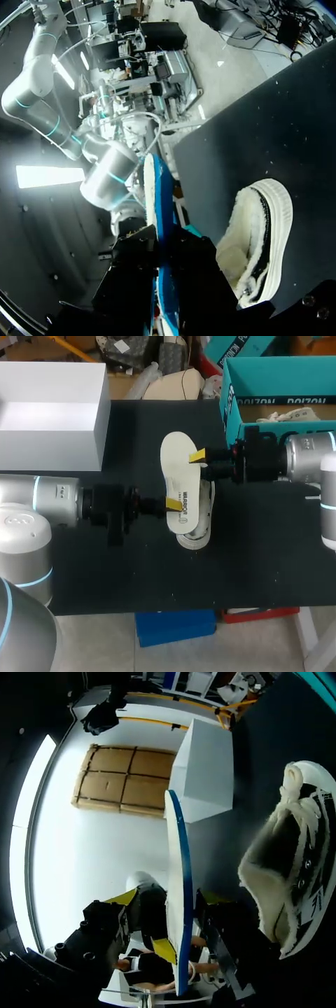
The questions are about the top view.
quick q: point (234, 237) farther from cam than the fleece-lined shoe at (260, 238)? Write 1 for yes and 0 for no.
1
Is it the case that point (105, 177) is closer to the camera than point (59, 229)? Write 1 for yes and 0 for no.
1
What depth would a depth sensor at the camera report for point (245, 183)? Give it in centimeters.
That's 22.6 centimeters.
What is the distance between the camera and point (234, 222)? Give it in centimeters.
About 19.4 centimeters from the camera.
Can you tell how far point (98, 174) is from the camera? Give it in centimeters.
Point (98, 174) sits about 33.9 centimeters away.
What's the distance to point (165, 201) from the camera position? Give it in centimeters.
Close to 10.3 centimeters.
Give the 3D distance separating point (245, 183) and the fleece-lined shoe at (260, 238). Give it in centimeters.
Estimated: 11.5 centimeters.
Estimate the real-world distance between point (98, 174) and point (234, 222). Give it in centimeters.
Estimated: 31.5 centimeters.
